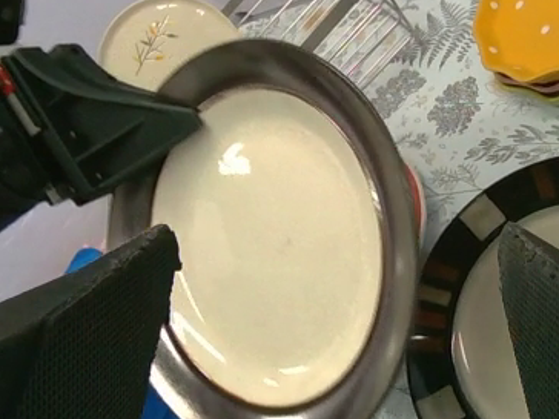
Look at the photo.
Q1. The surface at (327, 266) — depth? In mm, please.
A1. 305 mm

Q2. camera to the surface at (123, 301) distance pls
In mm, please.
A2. 117 mm

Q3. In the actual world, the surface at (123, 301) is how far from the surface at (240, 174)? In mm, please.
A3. 234 mm

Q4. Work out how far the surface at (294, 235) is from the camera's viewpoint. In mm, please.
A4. 321 mm

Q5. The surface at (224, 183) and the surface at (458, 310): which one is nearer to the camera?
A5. the surface at (224, 183)

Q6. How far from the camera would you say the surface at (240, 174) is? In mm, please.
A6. 348 mm

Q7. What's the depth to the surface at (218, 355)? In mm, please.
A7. 353 mm

